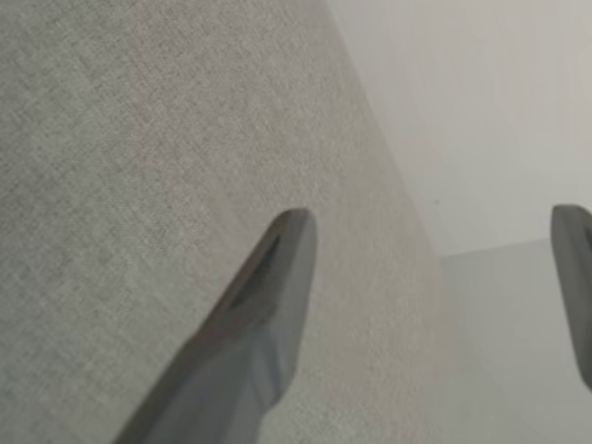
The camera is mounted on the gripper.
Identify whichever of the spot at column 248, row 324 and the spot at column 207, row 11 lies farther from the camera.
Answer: spot at column 207, row 11
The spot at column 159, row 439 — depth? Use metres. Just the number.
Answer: 0.070
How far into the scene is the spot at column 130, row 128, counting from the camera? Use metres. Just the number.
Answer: 0.212
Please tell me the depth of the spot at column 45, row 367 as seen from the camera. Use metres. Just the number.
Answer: 0.180
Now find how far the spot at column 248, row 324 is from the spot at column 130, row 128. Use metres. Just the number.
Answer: 0.144
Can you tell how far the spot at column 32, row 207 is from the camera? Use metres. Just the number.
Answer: 0.181
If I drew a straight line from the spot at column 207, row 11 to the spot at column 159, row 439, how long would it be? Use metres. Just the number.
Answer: 0.226
